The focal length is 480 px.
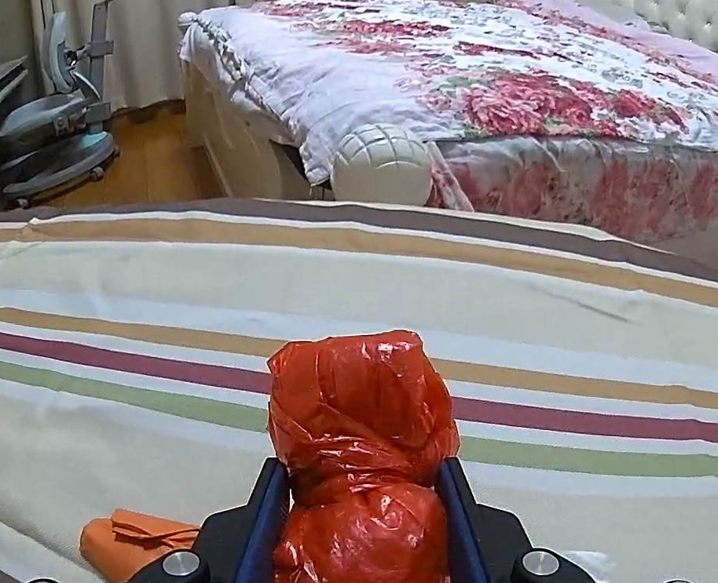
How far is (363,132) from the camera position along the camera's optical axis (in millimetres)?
416

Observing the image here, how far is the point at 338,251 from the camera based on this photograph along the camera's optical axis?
0.28 m

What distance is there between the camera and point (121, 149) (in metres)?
2.15

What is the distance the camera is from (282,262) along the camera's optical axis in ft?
0.90

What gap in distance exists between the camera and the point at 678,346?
0.729 feet

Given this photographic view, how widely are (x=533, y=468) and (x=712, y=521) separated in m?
0.09

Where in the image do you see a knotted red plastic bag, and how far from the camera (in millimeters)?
(363, 475), 103 millimeters

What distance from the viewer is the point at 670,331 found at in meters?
0.23

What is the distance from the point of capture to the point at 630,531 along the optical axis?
14.7 cm

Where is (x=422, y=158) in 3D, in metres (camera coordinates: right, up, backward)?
(0.055, 0.118, -0.412)

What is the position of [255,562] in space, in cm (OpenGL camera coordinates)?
(-1.9, -4.9, -7.7)

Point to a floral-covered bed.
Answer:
(520, 106)

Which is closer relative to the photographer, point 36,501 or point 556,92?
point 36,501

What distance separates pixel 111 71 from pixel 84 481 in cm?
270.5

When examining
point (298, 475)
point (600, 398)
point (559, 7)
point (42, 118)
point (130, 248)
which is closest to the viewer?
point (298, 475)

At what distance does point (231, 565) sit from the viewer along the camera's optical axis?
0.07m

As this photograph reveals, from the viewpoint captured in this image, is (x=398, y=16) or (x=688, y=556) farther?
(x=398, y=16)

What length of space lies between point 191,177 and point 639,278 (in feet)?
6.08

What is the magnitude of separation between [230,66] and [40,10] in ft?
6.36
